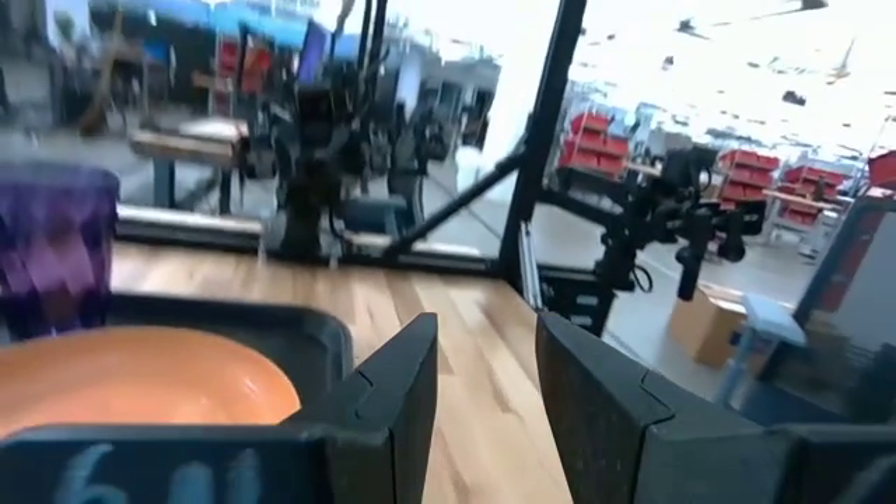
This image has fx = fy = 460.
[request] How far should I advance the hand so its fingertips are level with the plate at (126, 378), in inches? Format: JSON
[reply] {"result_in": 8.5}
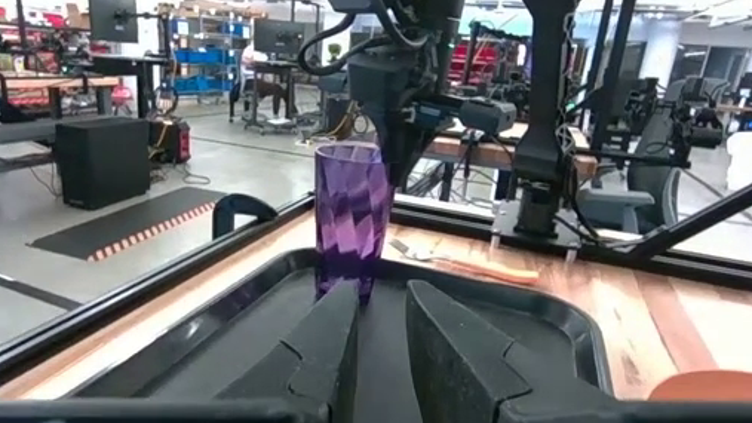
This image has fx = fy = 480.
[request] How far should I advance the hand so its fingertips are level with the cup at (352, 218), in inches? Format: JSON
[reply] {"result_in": 14.2}
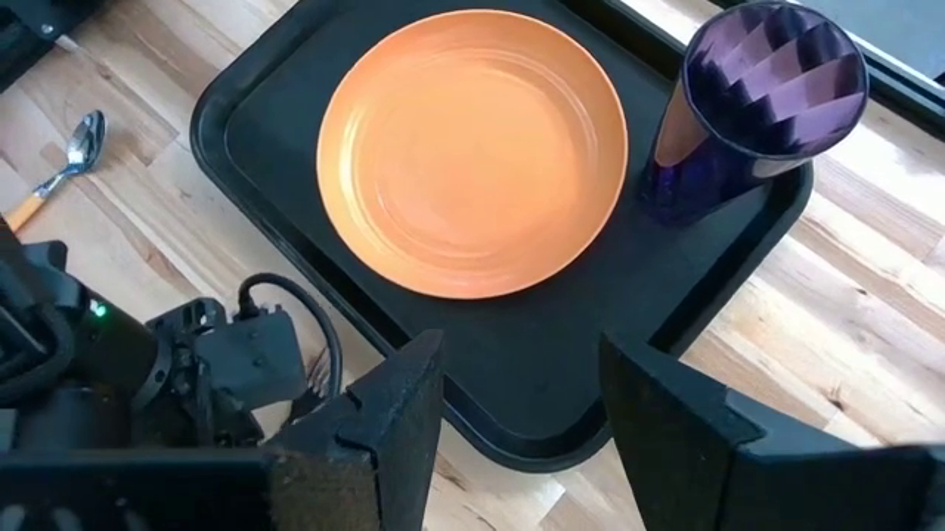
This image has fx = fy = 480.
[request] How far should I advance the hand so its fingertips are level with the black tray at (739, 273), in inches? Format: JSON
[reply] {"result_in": 9.6}
